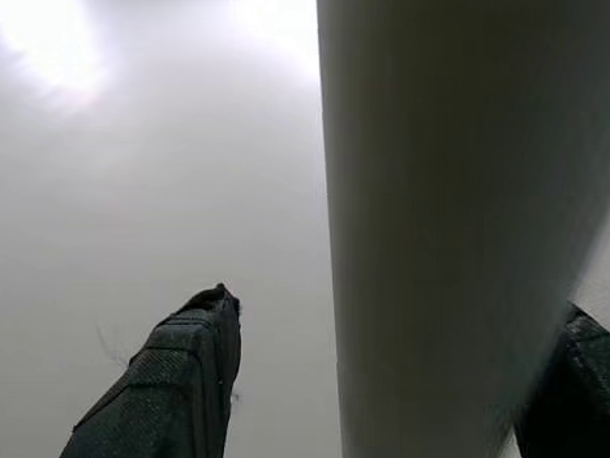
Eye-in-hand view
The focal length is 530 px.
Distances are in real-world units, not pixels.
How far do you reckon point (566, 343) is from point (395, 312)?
0.025 meters
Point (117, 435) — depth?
0.063 meters
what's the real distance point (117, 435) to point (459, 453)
0.049 meters
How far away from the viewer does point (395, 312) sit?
0.069 meters
